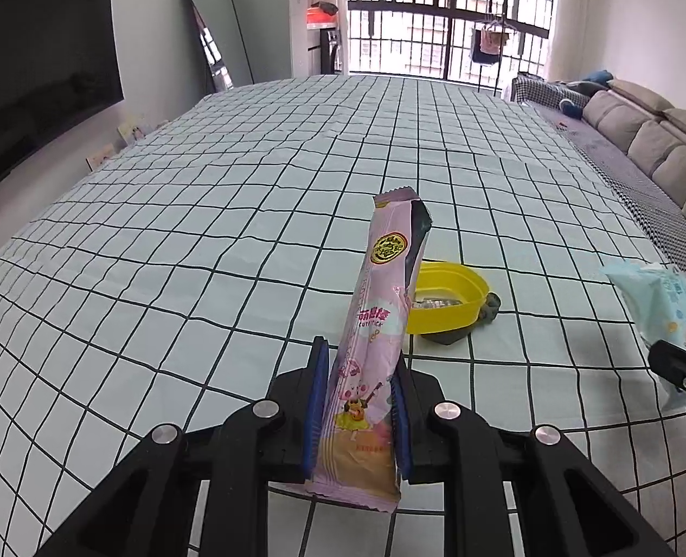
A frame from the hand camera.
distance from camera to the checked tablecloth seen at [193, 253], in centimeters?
about 27.3 cm
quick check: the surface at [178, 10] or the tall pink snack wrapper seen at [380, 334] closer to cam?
the tall pink snack wrapper seen at [380, 334]
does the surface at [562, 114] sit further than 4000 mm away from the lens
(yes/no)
no
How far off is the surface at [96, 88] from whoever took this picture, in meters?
about 0.898 m
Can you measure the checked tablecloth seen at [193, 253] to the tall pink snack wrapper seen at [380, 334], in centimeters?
about 22.4 cm
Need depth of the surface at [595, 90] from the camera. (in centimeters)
about 181.3 cm
